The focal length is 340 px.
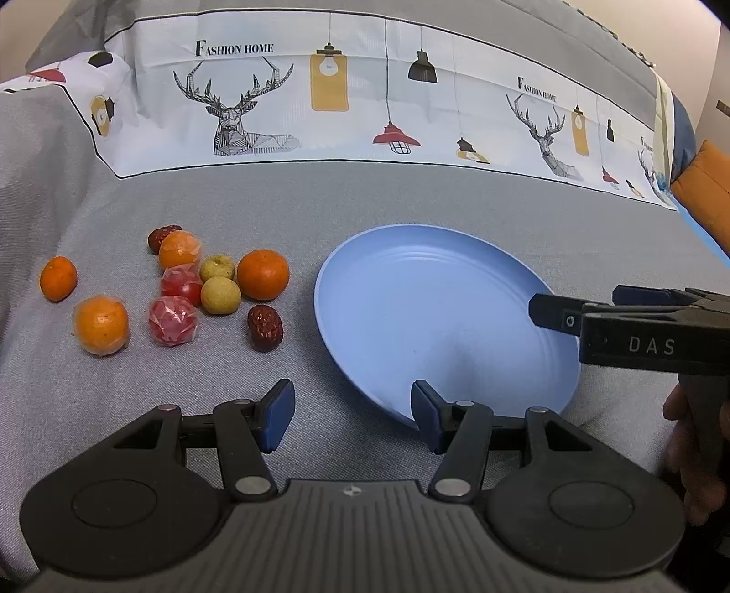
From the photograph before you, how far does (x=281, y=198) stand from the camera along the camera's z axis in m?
0.345

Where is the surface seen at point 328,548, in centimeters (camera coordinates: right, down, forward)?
(-0.4, 3.9, 4.5)

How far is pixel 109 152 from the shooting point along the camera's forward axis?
33.1cm

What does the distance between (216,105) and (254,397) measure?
0.464m

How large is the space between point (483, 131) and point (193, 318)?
1.951 ft

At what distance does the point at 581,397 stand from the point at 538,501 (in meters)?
0.217

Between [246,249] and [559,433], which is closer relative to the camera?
[559,433]

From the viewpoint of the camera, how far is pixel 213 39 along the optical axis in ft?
1.241

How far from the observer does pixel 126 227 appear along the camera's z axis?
0.911 feet

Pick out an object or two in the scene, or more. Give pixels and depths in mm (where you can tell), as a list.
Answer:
- orange cushion (706,182)
- grey cloth (273,195): 347 mm
- blue plate (437,310): 254 mm

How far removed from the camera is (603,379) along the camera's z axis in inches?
9.04

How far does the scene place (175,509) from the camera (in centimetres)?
4.8

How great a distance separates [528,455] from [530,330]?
21.1cm

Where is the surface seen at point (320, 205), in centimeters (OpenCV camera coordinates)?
(-3.8, -10.6, 34.6)

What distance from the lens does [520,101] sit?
55.8 centimetres

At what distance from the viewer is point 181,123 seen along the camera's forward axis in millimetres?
416

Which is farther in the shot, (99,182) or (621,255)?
(621,255)

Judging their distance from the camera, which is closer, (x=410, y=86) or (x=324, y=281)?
(x=324, y=281)
